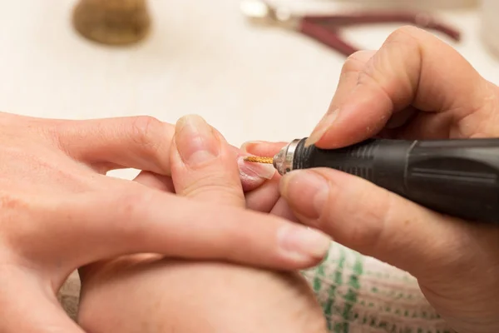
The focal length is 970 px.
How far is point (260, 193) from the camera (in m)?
0.33
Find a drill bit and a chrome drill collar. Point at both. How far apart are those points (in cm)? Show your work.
Drill bit: at (259, 160), depth ≈ 32.3 cm
Chrome drill collar: at (285, 157), depth ≈ 30.2 cm
Difference across the image ≈ 0.8 cm
Depth difference = 32.3 - 30.2 = 2.1 cm
Straight-line distance = sqrt(difference across the image^2 + depth difference^2) = sqrt(0.8^2 + 2.1^2) = 2.2 cm
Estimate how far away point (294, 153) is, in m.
0.30
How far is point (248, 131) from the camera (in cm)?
41.6
